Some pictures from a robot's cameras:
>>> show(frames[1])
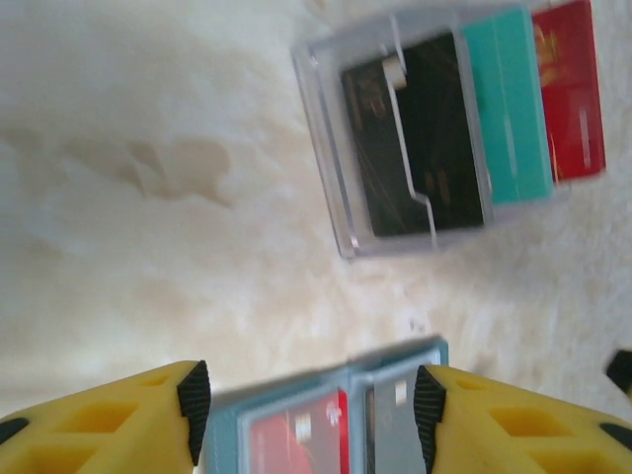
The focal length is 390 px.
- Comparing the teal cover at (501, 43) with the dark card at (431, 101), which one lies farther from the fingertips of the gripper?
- the teal cover
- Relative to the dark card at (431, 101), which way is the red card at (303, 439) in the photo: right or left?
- left
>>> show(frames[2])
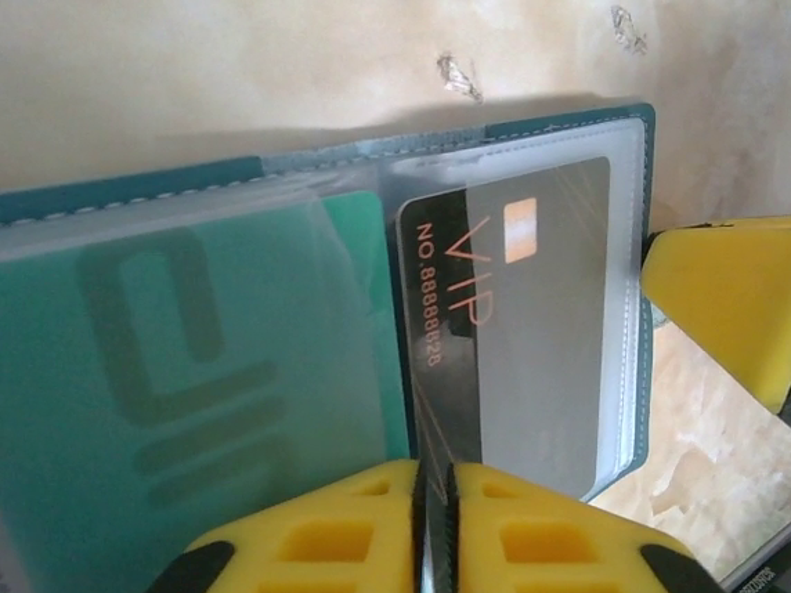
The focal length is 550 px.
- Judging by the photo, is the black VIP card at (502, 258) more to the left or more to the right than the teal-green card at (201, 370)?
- right
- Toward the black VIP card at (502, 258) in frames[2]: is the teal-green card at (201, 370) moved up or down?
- up
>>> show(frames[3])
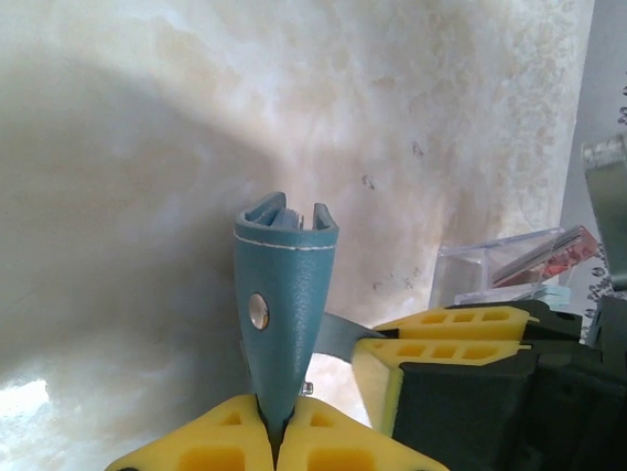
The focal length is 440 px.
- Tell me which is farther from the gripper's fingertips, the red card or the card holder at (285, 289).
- the red card
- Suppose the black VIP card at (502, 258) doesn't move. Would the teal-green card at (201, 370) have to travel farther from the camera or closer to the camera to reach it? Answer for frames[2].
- farther
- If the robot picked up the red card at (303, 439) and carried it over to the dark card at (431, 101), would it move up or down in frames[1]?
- up
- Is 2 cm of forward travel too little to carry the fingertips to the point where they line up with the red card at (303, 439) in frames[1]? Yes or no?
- yes
